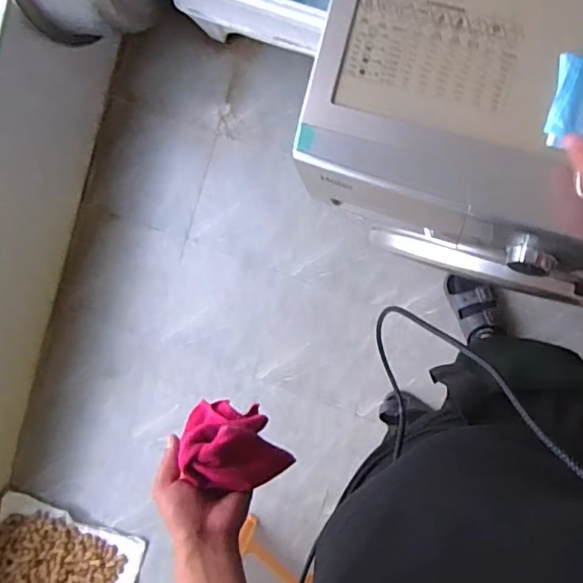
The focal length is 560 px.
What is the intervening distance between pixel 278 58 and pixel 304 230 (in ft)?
1.403

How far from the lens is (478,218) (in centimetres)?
60.6

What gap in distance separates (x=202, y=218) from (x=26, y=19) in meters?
0.553

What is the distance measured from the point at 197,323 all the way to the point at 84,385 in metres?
0.374

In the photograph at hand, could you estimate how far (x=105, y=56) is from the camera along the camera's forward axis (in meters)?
1.533

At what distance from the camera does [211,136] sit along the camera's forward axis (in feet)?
5.102

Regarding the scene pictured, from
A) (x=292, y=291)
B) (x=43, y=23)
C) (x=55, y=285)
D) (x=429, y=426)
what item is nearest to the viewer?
(x=429, y=426)

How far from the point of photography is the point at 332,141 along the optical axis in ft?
2.087

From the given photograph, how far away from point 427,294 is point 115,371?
88.9 centimetres

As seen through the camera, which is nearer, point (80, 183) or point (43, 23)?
point (43, 23)

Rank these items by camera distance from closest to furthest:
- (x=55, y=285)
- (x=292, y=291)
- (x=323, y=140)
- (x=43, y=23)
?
(x=323, y=140), (x=43, y=23), (x=292, y=291), (x=55, y=285)

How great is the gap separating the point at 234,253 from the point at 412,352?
1.807 ft

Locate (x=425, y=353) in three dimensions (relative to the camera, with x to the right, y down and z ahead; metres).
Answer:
(0.361, 0.167, 1.421)

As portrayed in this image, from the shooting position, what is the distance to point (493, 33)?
1.920ft

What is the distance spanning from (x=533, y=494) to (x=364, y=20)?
20.39 inches

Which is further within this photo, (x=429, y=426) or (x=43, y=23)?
(x=43, y=23)

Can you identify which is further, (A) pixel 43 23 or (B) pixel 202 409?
(A) pixel 43 23

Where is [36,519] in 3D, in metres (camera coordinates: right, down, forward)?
(-0.722, 0.668, 1.686)

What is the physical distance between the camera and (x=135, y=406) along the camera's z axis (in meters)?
1.636

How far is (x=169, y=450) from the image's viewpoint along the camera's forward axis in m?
0.607

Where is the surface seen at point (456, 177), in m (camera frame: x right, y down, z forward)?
(0.185, -0.124, 0.602)

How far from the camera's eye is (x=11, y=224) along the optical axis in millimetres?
1470

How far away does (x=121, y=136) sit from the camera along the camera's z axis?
1609mm
